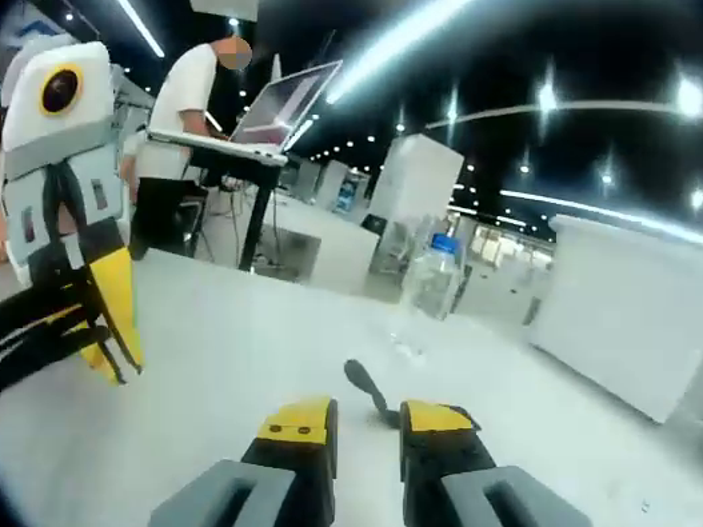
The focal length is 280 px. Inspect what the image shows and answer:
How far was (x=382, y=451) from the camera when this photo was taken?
150 mm

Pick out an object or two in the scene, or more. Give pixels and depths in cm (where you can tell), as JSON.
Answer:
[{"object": "small black Velcro strap", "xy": [367, 388]}, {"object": "person", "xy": [204, 78], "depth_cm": 89.4}, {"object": "clear water bottle", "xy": [428, 284]}, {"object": "laptop", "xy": [287, 98], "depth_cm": 55.0}]

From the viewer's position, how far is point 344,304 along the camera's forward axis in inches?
16.13

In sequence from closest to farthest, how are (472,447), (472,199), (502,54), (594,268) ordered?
(472,447), (594,268), (502,54), (472,199)

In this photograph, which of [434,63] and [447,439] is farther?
[434,63]

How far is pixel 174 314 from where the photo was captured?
221 millimetres

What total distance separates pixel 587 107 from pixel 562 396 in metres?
2.867

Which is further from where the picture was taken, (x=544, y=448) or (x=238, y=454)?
(x=544, y=448)

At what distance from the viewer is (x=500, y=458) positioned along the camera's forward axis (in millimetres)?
153

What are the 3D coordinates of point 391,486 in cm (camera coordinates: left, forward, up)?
(-1.9, 12.1, -12.5)

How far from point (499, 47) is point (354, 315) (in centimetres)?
296.5

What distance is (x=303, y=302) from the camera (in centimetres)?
36.9

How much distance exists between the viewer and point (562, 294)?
0.423m

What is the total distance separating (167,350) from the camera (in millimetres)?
171

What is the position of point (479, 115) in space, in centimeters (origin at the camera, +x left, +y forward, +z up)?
(-165.0, 308.8, 197.9)

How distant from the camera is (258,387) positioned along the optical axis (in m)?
0.176

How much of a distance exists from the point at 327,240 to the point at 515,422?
1732mm

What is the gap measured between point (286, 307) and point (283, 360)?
118 millimetres
